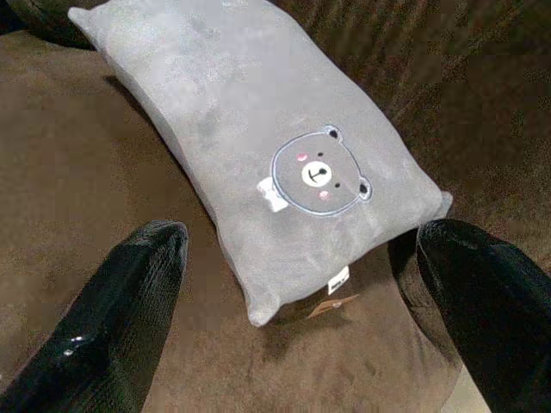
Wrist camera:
Query: From this vantage point, how far off is the grey pillow located at 257,155, in meters? Leave out the unit.
Result: 0.273
Query: From this vantage point, how far off is pixel 422,352, in meters? Leave out the unit.
Result: 0.372
Query: From this vantage point, how far off is pixel 40,197, in meters? Leave out the unit.
Result: 0.350
Query: From this vantage point, how far off is pixel 362,35, in meters? Leave out the unit.
Result: 0.474
Query: From this vantage point, how far off is pixel 188,50, in meters? Leave out the unit.
Result: 0.338
Query: From this vantage point, how far off is pixel 473,258, in meters? Leave out the unit.
Result: 0.078
